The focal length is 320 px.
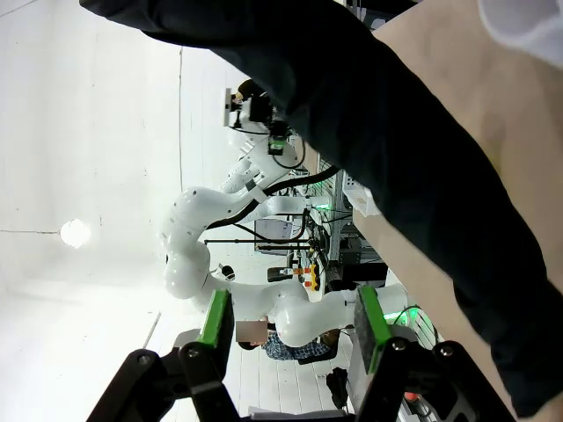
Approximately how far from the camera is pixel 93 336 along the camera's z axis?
316.6 centimetres

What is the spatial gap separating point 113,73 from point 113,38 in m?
0.52

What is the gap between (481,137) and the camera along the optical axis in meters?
0.38

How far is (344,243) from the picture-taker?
2.24 meters

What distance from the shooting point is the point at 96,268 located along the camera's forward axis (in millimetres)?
4435

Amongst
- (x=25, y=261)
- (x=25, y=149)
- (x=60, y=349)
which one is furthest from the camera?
(x=25, y=261)

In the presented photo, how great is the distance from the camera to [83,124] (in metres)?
3.73

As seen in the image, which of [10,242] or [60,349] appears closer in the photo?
[60,349]

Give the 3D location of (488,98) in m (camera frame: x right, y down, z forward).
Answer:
(0.285, -0.164, 0.355)

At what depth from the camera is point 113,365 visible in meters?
2.83

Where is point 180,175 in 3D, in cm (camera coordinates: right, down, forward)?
(-143.3, -57.7, 432.2)

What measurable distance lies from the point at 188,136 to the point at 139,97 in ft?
2.96

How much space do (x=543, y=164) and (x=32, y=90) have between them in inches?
206.77

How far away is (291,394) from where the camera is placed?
108.52 inches

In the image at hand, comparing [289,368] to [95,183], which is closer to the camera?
[289,368]

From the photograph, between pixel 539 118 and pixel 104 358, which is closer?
pixel 539 118

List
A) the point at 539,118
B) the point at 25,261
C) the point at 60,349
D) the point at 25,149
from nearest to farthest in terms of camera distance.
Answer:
the point at 539,118, the point at 60,349, the point at 25,149, the point at 25,261

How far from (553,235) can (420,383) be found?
29.6cm

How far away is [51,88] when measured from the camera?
134.58 inches

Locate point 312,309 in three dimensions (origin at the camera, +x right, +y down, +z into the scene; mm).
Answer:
(82, 253, 837)

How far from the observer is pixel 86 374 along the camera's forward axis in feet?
8.60

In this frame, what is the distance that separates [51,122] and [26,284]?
250.2cm

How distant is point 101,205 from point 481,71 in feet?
15.77
